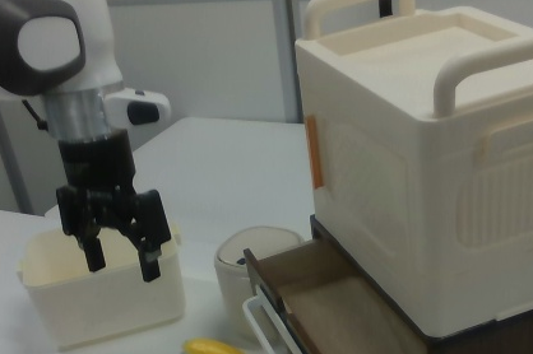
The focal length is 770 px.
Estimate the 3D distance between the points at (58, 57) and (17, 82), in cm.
4.6
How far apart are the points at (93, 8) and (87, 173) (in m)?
0.17
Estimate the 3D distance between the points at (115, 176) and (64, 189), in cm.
9.7
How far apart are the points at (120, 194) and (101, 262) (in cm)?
12.6
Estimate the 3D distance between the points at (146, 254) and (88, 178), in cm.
10.2
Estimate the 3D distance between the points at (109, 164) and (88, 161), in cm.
2.1
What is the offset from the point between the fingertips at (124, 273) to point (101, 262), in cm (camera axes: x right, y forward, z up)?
-3.3, 2.6, 1.3
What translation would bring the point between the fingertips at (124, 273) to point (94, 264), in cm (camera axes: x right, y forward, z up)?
-3.9, 1.9, 1.1
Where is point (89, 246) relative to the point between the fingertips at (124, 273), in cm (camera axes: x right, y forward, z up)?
-4.2, 0.8, 3.2
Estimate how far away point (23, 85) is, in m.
0.71
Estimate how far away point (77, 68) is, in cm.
75.0
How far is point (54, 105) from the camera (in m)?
0.79
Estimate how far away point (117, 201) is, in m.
0.84
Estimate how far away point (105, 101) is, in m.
0.79
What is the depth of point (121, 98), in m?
0.80
